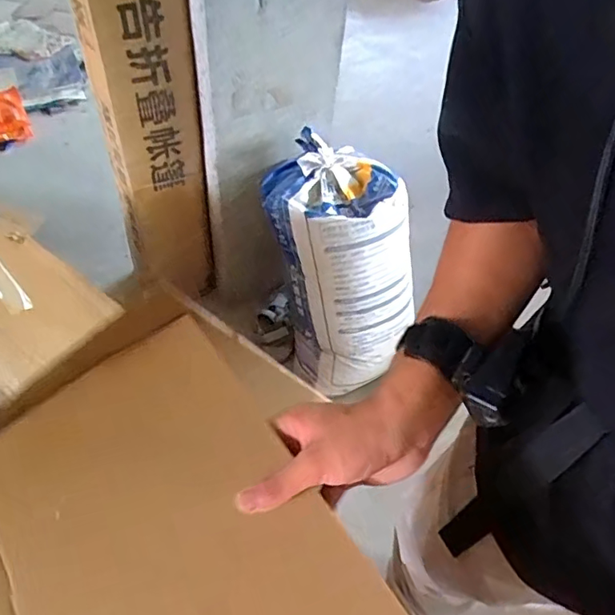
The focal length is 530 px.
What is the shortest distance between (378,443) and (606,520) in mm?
193

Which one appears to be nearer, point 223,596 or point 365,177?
point 223,596

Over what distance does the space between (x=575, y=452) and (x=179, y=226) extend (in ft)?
4.279

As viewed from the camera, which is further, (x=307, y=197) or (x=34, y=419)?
(x=307, y=197)

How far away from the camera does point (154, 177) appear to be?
1307 mm

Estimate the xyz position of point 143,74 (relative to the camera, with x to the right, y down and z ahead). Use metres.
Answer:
(-0.351, -0.498, 1.131)

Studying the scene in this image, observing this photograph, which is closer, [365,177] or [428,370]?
[428,370]

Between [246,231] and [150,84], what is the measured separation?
49.2 centimetres

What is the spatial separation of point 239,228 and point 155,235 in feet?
0.789

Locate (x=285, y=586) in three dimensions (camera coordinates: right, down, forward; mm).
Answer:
(-17, 214, 406)

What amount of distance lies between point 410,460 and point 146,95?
1.065 m

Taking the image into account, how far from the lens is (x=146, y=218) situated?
1444 mm

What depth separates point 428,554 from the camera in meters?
0.687

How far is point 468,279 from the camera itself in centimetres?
42.4

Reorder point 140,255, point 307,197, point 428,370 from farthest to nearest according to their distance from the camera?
1. point 140,255
2. point 307,197
3. point 428,370

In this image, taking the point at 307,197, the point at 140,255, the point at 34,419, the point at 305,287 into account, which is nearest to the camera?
the point at 34,419

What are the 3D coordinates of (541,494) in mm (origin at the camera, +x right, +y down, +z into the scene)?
(195, 156, 446)

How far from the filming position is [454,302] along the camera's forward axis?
42.7 centimetres

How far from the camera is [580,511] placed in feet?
1.385

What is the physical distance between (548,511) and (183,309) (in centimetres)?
36.1

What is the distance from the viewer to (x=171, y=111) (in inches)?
50.21

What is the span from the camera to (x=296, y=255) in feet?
4.202

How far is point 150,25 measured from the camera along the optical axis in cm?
126.8
